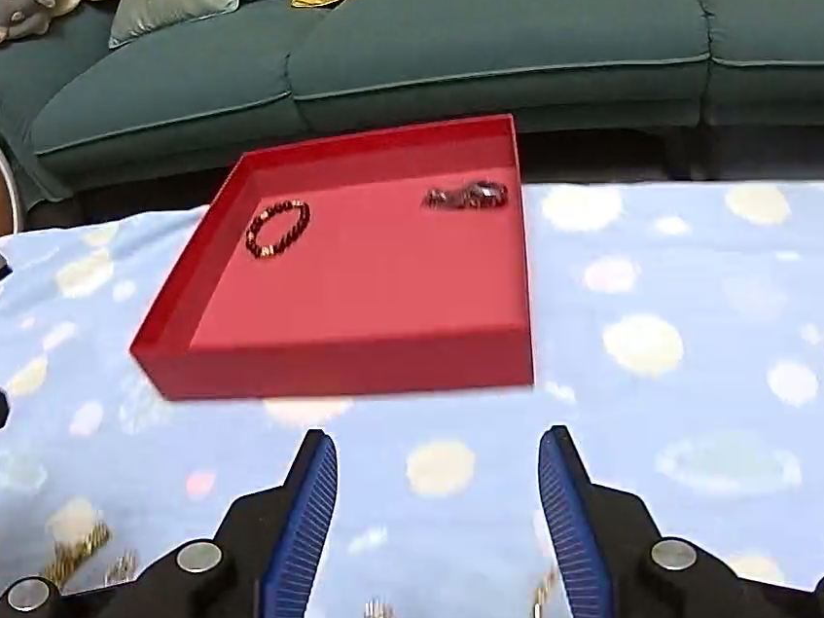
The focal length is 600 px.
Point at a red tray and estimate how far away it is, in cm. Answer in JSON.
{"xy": [393, 292], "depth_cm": 40.7}
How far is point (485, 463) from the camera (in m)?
0.292
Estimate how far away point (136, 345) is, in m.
0.338
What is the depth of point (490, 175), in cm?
49.2
